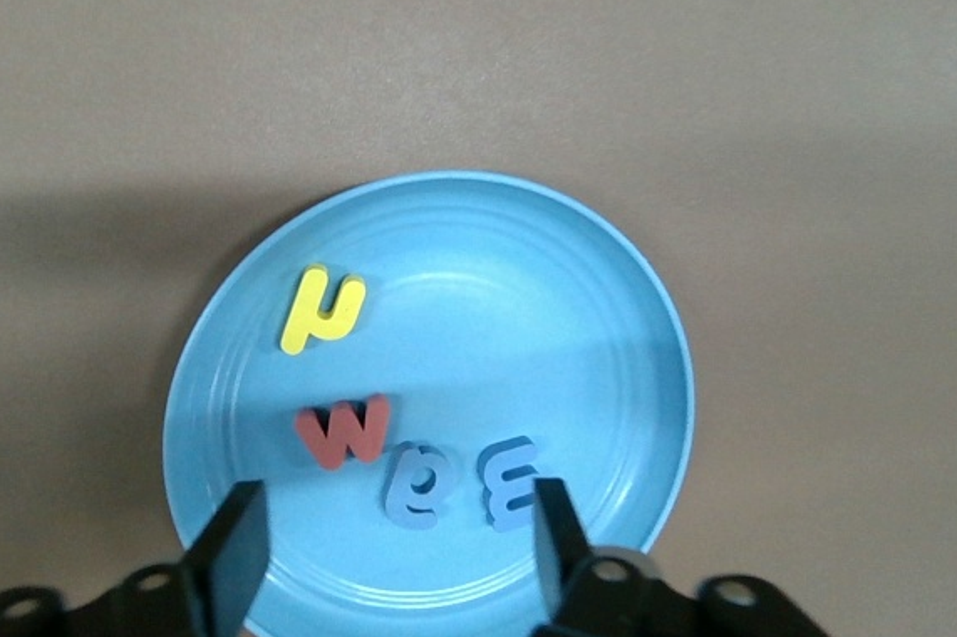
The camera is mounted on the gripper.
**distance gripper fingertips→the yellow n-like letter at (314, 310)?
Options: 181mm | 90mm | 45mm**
90mm

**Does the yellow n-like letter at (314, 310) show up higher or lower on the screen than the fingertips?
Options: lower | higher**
higher

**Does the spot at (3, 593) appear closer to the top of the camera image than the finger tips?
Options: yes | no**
no

